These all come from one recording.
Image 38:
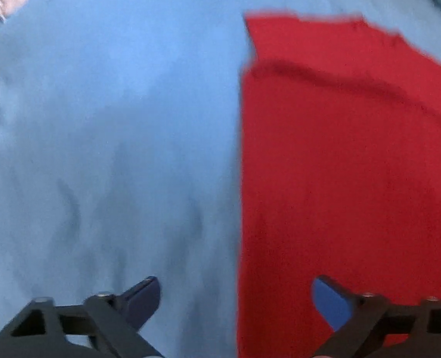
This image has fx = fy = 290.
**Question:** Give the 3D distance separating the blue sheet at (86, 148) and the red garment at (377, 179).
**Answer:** 286 mm.

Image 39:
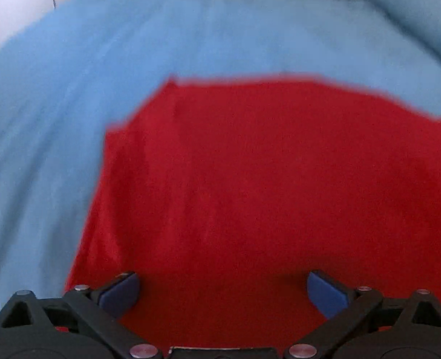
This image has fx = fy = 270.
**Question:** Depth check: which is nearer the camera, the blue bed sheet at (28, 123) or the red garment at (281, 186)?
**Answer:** The red garment.

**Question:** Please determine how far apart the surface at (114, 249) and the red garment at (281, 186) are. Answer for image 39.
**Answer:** 111 mm.

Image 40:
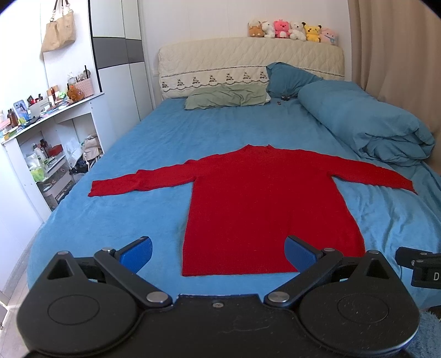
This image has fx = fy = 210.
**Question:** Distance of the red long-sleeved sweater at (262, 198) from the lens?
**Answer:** 542 mm.

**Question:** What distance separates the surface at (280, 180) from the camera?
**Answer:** 604 mm.

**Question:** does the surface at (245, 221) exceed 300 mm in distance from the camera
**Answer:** Yes.

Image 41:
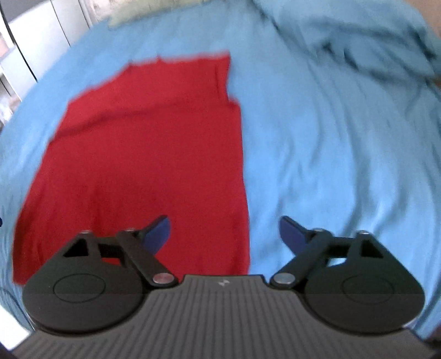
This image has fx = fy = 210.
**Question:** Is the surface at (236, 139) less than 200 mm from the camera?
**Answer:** No.

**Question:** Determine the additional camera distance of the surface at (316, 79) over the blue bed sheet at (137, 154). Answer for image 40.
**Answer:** 565 mm.

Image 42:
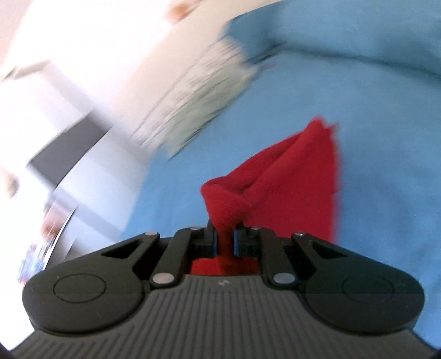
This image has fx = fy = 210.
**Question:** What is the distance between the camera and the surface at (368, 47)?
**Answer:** 302 mm.

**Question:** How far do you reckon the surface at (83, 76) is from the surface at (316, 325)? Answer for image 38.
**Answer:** 374 mm.

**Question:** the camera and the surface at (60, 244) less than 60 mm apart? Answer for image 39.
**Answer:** No.

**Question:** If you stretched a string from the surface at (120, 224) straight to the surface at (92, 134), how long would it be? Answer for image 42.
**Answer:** 753 mm.

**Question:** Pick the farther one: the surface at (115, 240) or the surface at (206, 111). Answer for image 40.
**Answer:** The surface at (206, 111).

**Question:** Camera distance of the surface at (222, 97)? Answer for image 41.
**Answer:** 348 mm.

